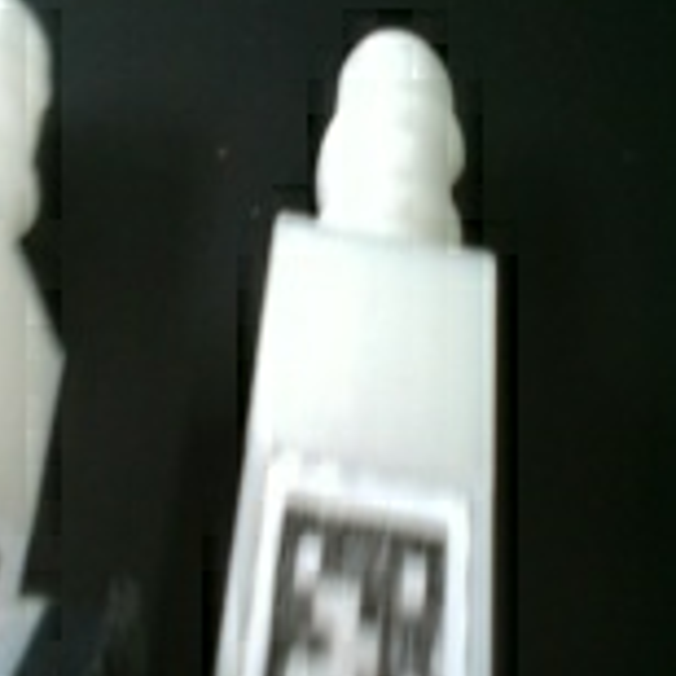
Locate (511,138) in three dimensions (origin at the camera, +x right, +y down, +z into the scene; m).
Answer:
(0.034, -0.022, 0.135)

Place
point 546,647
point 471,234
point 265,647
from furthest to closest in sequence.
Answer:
1. point 471,234
2. point 546,647
3. point 265,647

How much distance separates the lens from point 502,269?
0.416ft

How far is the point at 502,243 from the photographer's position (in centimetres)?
12.9

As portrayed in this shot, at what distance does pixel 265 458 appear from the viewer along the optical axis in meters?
0.087

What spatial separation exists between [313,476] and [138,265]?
0.056 m

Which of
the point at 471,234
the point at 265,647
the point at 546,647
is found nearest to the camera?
the point at 265,647

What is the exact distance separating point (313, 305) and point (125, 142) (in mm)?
59

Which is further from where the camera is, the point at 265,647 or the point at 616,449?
the point at 616,449

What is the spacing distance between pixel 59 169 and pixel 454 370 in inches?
3.25

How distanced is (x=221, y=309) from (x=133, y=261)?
1.7 cm

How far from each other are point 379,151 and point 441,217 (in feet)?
0.038

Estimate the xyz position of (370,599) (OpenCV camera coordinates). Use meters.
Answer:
(0.004, 0.017, 0.081)

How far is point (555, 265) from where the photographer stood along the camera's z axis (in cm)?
12.7

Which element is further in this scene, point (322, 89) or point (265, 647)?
point (322, 89)

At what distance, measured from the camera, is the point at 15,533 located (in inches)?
4.26

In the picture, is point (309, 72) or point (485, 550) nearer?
point (485, 550)

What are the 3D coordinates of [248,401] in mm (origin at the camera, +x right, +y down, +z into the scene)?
(-15, 6, 120)

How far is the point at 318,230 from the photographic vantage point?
0.097 metres

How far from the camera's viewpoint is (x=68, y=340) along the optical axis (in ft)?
0.407

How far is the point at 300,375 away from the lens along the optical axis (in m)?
0.091

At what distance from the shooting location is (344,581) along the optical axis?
8.2cm
